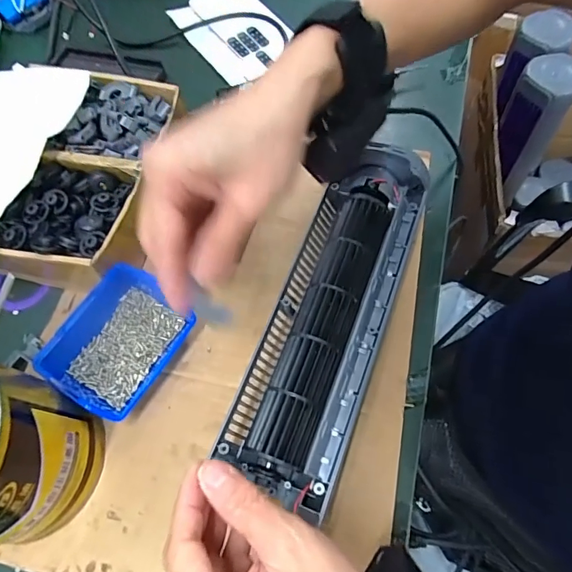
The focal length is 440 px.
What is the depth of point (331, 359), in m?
0.32
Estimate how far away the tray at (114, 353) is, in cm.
37.1
